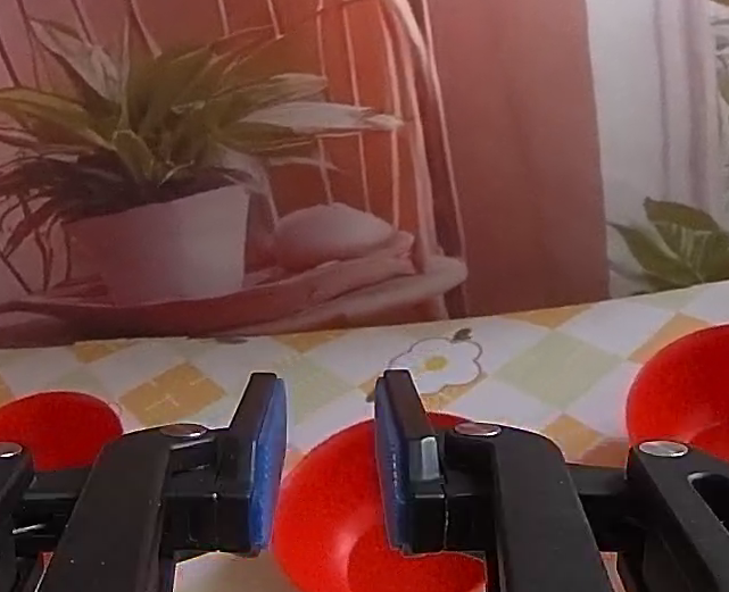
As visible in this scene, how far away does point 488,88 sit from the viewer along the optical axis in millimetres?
574

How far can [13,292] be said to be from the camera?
0.66m

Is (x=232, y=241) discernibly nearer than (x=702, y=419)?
No

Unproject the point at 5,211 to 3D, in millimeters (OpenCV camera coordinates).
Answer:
(-272, -59, 603)

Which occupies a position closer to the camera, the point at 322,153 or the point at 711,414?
the point at 711,414

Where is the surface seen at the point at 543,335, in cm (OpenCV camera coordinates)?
(11.1, 2.6, 52.5)

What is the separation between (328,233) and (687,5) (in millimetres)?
314

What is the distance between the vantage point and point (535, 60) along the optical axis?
1.846 feet

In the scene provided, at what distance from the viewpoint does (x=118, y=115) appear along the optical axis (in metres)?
0.56

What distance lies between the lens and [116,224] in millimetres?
623

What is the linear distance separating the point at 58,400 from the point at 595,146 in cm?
41.0

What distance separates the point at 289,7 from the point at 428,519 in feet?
1.57

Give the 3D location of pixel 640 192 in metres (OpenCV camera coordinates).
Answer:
(0.213, -0.076, 0.627)

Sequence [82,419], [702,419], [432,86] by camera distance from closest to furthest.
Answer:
1. [702,419]
2. [82,419]
3. [432,86]

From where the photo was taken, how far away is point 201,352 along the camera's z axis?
0.58 meters

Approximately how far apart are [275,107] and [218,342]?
169 millimetres

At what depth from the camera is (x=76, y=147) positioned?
0.57 m

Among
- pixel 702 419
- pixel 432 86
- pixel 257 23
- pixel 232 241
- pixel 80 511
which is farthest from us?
pixel 232 241

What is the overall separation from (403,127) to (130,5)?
0.678ft

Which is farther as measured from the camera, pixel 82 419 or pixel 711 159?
pixel 711 159

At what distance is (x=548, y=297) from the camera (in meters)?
0.68

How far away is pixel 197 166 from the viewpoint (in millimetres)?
597

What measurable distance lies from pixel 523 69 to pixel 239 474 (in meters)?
0.51
